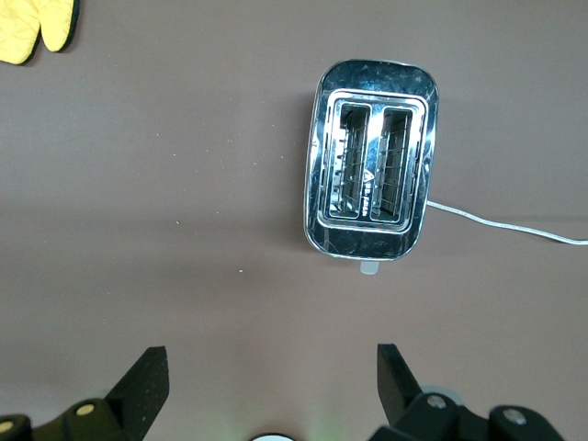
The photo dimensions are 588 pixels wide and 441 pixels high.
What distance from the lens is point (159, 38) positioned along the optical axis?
58.6cm

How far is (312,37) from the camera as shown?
0.582 metres

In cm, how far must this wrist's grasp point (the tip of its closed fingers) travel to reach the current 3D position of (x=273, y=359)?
54.6

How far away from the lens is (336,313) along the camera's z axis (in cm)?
65.5

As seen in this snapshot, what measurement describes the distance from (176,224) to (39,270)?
10.86 inches

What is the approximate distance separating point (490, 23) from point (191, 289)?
26.86 inches

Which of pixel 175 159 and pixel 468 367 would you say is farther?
pixel 468 367

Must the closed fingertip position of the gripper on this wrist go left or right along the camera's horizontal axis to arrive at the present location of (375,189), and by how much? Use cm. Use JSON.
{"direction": "right", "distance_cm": 11.0}

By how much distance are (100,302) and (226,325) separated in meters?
0.238

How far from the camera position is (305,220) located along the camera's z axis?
452mm

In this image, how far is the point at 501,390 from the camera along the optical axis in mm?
672

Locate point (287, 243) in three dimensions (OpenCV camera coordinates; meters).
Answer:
(-0.016, 0.037, 0.635)

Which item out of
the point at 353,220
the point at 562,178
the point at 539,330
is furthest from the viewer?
the point at 539,330

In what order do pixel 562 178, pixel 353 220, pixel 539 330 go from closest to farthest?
pixel 353 220, pixel 562 178, pixel 539 330

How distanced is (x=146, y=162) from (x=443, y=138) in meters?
0.513

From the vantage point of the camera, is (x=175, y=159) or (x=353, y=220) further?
(x=175, y=159)

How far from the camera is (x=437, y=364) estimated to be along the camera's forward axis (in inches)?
26.23

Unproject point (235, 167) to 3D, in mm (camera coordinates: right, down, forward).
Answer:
(-105, -94, 616)

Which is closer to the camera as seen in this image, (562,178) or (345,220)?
(345,220)

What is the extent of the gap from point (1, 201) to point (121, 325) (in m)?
0.308

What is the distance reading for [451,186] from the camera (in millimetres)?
615

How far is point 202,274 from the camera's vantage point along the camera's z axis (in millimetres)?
646

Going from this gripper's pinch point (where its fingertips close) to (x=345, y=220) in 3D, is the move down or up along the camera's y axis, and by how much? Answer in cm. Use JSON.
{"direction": "up", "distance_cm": 6.2}

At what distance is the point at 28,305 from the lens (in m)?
0.661

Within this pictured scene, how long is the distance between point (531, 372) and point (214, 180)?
2.259 feet

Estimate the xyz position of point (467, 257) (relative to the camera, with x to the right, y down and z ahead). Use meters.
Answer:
(0.306, 0.064, 0.634)

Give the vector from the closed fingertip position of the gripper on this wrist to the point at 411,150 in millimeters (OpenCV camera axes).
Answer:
(151, -147, 269)
